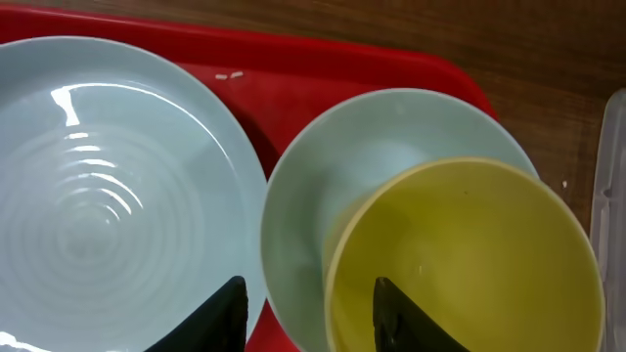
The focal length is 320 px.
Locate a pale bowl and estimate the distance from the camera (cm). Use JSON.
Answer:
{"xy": [313, 186], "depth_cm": 14.8}

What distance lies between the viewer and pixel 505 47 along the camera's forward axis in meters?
0.192

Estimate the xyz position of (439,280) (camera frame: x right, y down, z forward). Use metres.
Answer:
(0.056, 0.045, 0.137)

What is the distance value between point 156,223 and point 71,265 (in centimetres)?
4.6

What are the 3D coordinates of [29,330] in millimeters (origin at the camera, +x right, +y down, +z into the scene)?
(-136, 75, 153)

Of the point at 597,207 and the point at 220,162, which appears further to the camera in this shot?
the point at 597,207

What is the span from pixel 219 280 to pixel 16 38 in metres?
0.163

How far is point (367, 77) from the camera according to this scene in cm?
17.7

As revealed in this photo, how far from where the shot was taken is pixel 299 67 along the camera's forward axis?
17.4 cm

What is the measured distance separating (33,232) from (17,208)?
0.047 ft

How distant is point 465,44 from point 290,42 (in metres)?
0.106

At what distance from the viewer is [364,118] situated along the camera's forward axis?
140 millimetres

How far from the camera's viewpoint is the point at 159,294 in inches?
6.26

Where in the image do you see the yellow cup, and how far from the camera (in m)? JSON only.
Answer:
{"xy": [469, 254], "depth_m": 0.127}

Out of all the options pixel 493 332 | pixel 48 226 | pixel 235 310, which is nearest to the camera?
pixel 235 310

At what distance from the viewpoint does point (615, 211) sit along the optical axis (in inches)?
7.35

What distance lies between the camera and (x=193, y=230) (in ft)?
0.531

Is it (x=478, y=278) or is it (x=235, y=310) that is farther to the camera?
(x=478, y=278)

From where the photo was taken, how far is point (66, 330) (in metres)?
0.154
